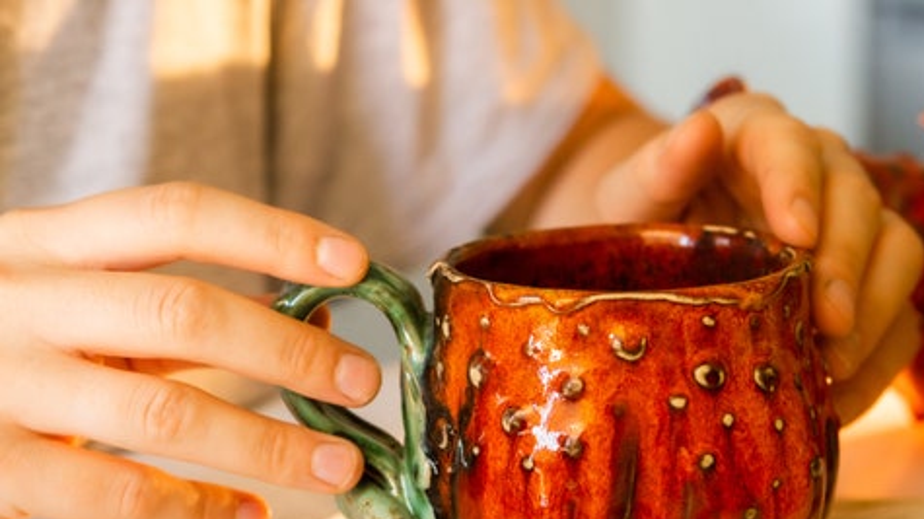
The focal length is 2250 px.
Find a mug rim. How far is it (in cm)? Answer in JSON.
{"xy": [623, 230], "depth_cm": 53.6}
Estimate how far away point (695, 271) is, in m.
0.531
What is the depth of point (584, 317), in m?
0.470
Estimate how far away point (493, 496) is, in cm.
48.2
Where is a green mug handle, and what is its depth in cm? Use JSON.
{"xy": [384, 455], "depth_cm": 51.1}
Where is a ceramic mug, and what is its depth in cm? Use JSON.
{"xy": [600, 428], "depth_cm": 47.2}
